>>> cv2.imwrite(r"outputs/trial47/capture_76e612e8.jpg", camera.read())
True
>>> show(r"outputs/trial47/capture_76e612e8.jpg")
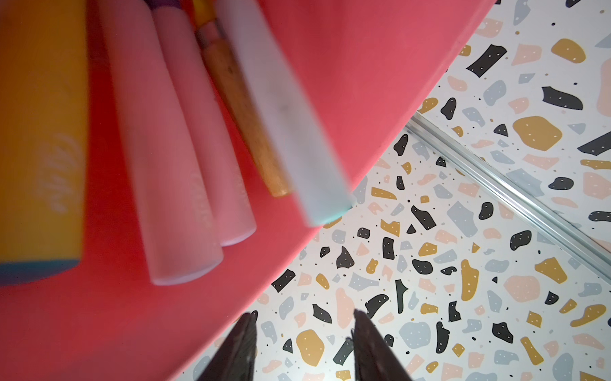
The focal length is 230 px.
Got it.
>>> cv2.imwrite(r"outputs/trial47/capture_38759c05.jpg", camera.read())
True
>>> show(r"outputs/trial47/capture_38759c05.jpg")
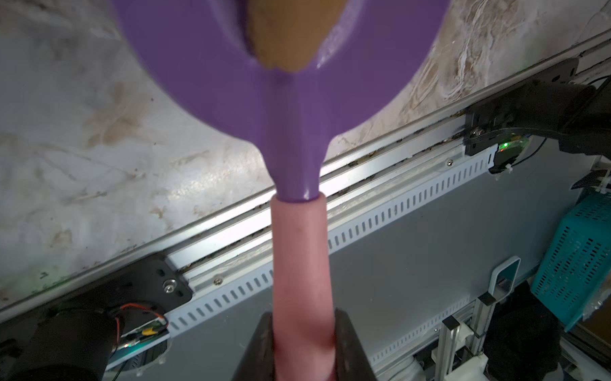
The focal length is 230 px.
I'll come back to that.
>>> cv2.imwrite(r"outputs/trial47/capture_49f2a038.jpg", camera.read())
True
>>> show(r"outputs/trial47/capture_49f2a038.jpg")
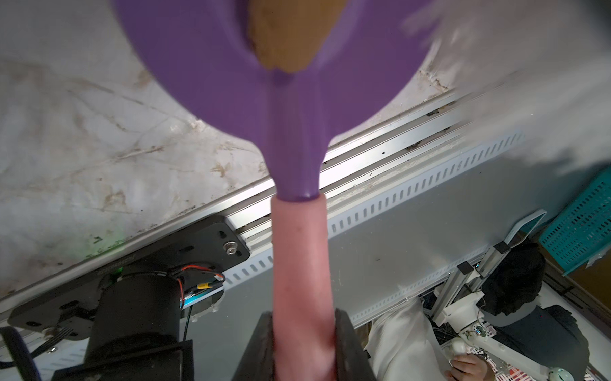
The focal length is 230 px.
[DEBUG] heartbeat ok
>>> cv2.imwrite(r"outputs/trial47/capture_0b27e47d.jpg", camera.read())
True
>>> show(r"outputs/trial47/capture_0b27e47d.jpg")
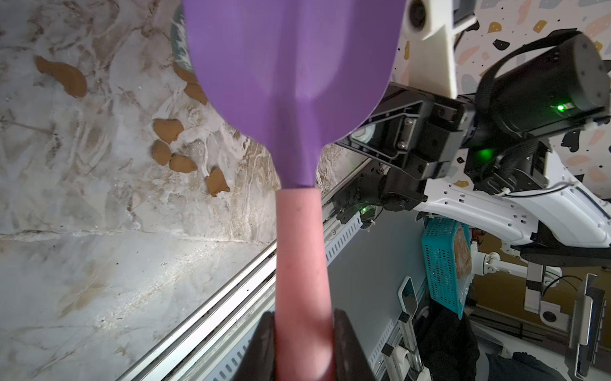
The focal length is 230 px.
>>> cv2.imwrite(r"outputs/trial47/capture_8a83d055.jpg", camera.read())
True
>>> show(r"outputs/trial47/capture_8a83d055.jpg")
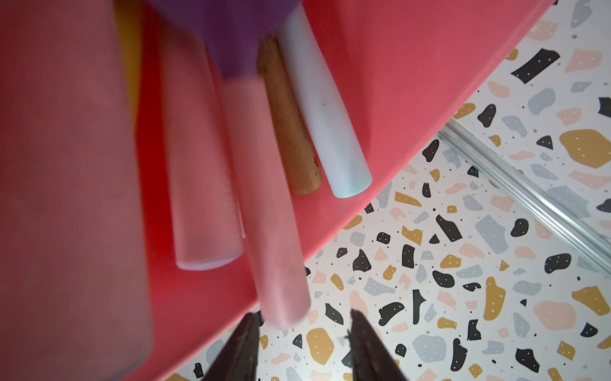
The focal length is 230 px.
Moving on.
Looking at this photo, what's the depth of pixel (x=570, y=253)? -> 430 millimeters
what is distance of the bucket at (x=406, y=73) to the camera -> 131 millimeters
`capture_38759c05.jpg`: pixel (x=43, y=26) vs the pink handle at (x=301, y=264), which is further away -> Pixel (x=43, y=26)
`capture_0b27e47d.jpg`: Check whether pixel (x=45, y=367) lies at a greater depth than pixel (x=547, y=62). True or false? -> True
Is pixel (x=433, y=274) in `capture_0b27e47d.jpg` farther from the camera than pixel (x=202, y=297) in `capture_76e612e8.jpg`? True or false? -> True
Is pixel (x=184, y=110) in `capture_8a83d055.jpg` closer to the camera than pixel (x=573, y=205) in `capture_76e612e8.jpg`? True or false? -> True
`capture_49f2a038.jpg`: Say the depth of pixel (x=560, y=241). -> 649 millimeters
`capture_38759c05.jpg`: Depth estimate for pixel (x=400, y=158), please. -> 305 millimeters
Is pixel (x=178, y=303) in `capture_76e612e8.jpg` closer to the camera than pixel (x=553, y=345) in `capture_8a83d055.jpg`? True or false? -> True
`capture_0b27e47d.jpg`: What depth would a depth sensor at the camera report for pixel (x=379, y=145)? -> 225 millimeters
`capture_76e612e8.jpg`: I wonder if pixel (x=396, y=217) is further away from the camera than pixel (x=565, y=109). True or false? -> True
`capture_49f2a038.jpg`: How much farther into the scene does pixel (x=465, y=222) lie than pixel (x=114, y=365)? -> 268 millimeters
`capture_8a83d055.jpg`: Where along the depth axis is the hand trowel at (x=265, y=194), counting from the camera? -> 86 millimeters
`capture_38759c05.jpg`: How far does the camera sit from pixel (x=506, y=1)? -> 265 millimeters
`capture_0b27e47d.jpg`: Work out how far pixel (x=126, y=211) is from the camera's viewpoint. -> 262 millimeters
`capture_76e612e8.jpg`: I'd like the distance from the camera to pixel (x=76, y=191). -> 62 millimeters
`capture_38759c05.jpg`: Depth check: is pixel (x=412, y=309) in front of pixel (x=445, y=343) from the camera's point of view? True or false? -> True
